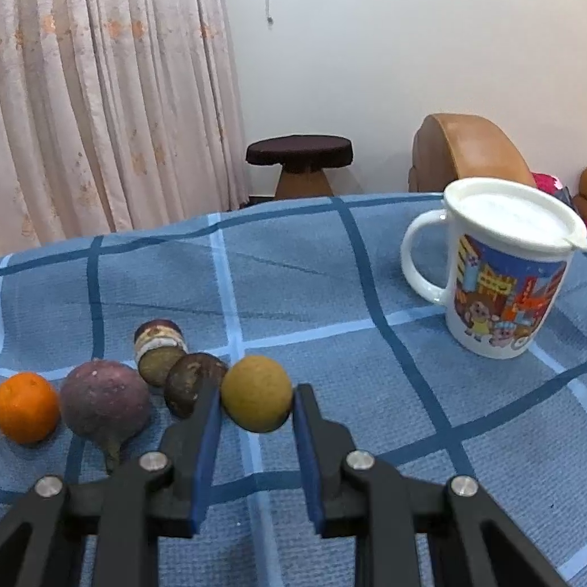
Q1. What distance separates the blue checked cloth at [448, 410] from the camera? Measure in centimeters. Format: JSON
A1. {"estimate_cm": 17.0}

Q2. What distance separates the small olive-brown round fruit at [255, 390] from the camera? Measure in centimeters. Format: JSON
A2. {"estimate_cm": 11.1}

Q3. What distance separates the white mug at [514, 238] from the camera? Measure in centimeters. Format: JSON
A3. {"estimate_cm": 14.0}

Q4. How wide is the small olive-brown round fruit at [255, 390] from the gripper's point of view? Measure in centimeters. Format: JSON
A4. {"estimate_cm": 2.5}

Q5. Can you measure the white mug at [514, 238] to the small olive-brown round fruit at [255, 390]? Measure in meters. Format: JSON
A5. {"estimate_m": 0.150}

